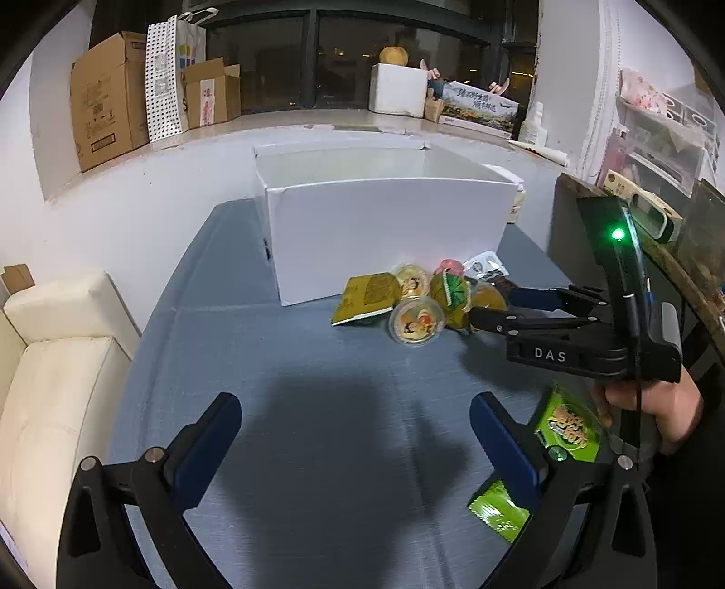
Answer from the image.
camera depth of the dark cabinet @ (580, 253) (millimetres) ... 770
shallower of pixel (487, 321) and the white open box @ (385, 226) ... pixel (487, 321)
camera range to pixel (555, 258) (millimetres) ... 766
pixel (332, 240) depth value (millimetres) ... 234
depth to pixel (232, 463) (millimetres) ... 157
